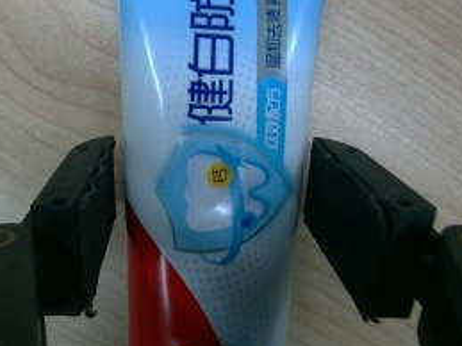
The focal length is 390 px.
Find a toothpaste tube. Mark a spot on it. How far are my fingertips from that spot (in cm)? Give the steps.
Where the fingertips would meet: at (208, 163), depth ≈ 11.2 cm
Toothpaste tube: at (220, 122), depth ≈ 8.8 cm
Forward = object depth − fingertip depth = 8.8 − 11.2 = -2.4 cm
Right of the fingertips ≈ 0.1 cm
Down from the fingertips ≈ -1.1 cm
Straight-line distance = √(forward² + right² + down²) = √((-2.4)² + 0.1² + (-1.1)²) = 2.6 cm
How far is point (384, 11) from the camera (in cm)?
10.7
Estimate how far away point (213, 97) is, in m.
0.089
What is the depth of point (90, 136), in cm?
11.2
